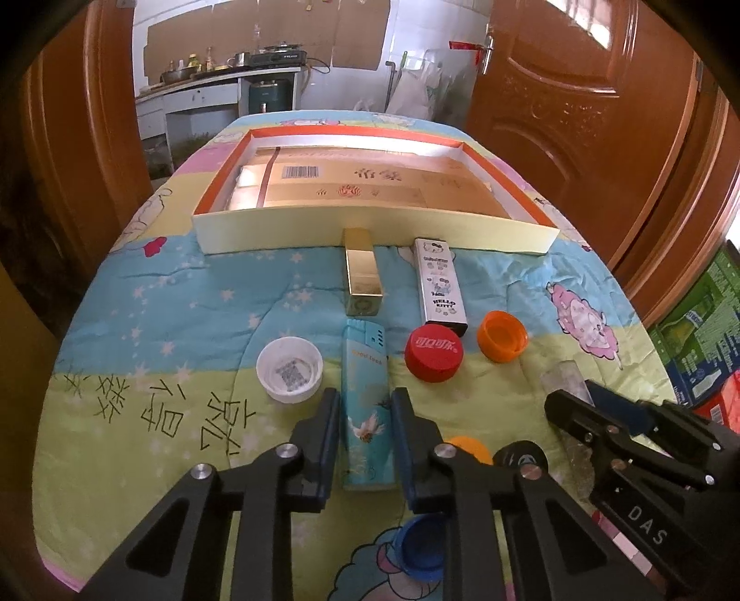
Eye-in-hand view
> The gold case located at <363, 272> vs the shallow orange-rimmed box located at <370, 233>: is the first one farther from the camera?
No.
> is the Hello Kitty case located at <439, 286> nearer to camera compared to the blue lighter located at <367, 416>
No.
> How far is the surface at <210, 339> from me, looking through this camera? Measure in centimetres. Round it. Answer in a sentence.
From where the picture was taken, the surface at <210, 339> is about 14 centimetres away.
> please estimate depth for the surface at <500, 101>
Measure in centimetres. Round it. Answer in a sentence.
The range from the camera to the surface at <500, 101> is 66 centimetres.
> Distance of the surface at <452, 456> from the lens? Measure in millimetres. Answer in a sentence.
The distance from the camera to the surface at <452, 456> is 72 millimetres.
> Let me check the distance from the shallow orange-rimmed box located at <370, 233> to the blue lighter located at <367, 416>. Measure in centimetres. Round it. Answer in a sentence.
The shallow orange-rimmed box located at <370, 233> and the blue lighter located at <367, 416> are 13 centimetres apart.
